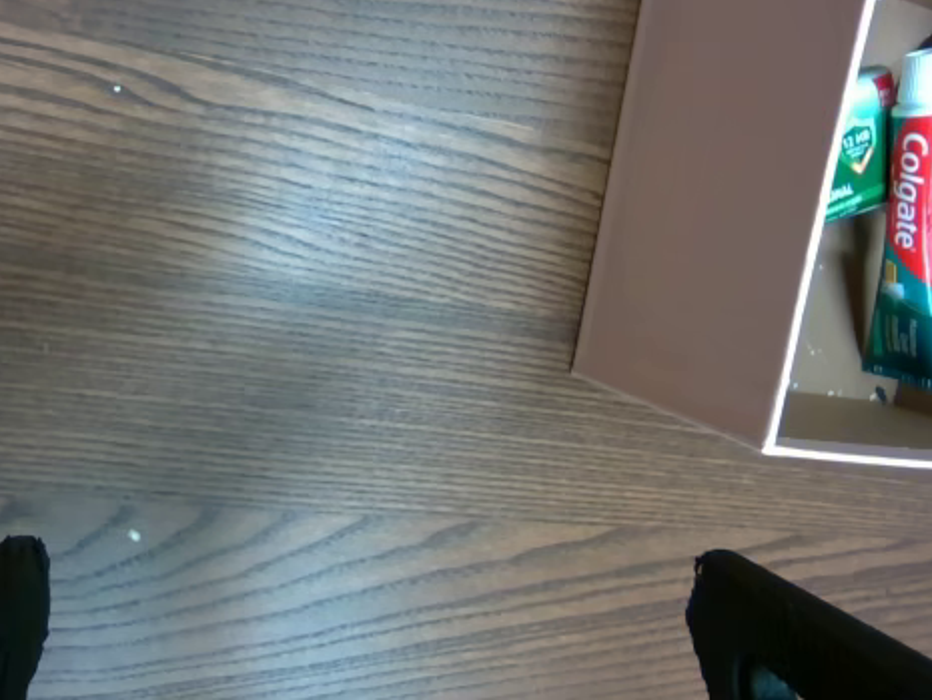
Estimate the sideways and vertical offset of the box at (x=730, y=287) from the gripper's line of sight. Right: 10.9 centimetres, up: 0.0 centimetres
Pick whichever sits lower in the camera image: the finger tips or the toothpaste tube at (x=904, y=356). The finger tips
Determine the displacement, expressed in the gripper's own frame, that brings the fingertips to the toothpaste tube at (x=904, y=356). Right: 24.1 centimetres, down: 6.2 centimetres, forward: 19.0 centimetres
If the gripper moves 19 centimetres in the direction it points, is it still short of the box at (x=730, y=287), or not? No
